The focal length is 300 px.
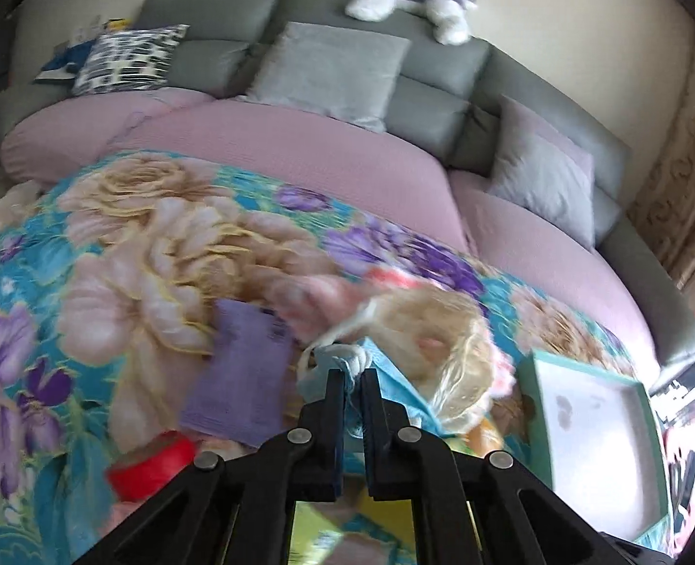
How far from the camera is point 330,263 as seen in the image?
29.6 centimetres

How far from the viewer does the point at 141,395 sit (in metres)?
0.153

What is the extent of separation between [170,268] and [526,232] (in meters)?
0.657

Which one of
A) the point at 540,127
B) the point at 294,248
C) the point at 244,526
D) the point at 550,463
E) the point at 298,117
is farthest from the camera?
the point at 540,127

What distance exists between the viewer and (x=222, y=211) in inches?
11.81

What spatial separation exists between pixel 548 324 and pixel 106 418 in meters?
0.488

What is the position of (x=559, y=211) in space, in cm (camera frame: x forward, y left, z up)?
(66.8, -59.5, 21.0)

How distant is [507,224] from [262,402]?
23.69 inches

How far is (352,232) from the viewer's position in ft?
1.128

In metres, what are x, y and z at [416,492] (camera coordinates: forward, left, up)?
(0.061, -0.018, -0.053)

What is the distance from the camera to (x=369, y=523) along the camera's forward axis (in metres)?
0.139

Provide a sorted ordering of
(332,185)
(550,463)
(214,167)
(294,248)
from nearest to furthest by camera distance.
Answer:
(550,463), (294,248), (214,167), (332,185)

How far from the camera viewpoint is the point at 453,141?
846 mm

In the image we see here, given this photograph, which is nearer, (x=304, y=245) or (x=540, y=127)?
(x=304, y=245)

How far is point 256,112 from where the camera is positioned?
59.5cm

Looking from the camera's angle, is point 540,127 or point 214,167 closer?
point 214,167

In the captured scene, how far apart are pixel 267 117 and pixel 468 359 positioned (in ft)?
2.121

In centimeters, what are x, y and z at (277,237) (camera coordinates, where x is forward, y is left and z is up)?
(30.0, 7.2, 4.7)

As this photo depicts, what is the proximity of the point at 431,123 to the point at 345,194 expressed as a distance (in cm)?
59.8

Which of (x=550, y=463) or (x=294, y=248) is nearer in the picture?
(x=550, y=463)

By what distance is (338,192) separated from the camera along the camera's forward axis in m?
0.421

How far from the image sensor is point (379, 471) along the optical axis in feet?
0.217

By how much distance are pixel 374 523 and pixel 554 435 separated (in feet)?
0.670
